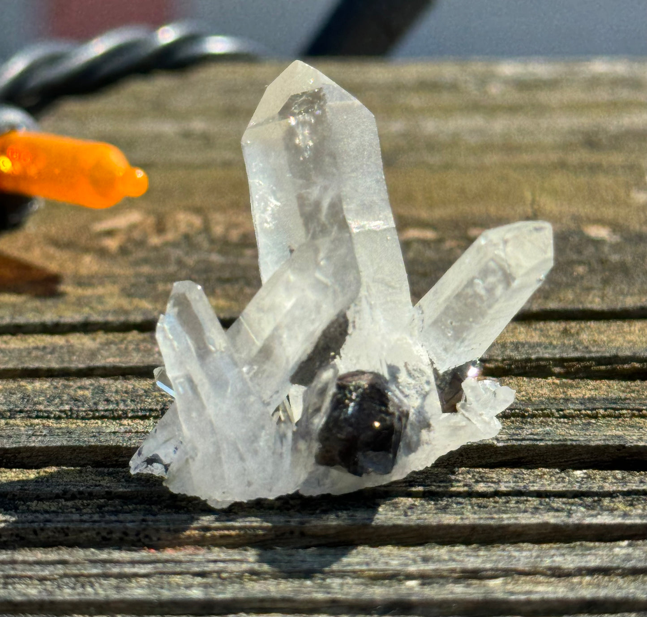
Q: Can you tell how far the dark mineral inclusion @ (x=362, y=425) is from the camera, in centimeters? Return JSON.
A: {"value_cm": 9.1}
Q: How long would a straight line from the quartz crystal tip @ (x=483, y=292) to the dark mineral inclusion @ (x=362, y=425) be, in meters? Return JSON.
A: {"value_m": 0.014}
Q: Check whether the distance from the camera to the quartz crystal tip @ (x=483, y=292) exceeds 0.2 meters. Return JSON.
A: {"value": false}
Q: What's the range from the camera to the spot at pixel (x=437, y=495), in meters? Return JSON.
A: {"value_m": 0.096}
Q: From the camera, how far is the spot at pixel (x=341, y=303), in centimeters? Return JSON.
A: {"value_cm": 9.2}
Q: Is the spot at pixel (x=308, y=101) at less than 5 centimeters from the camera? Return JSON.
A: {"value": false}
